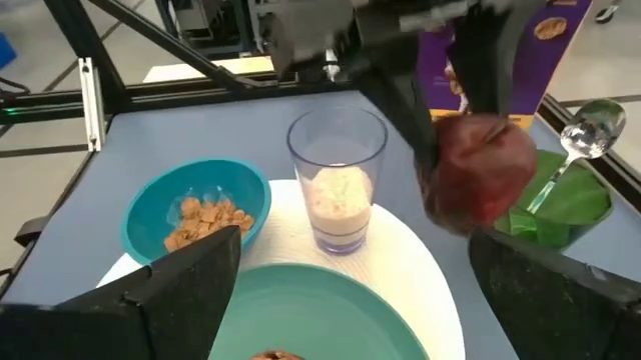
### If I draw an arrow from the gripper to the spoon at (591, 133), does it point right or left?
right

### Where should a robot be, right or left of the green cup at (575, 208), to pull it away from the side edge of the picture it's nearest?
left

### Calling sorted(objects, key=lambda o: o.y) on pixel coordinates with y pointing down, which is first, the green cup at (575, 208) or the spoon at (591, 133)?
the spoon

